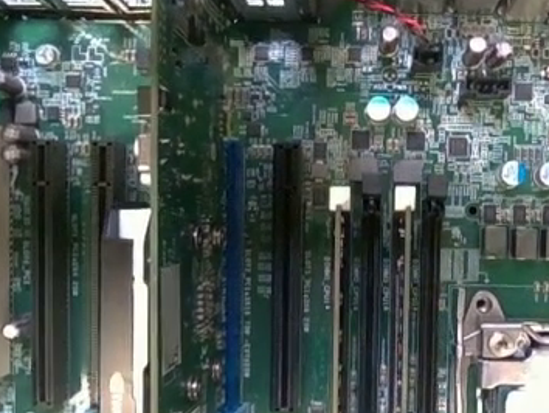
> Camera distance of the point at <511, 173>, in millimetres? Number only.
196
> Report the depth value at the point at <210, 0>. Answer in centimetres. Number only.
18.5
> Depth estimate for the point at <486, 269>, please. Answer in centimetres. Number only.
20.0
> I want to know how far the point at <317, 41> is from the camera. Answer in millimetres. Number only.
214
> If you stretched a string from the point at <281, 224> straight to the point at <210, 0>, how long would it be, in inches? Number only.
2.8
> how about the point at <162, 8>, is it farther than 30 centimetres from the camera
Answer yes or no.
no
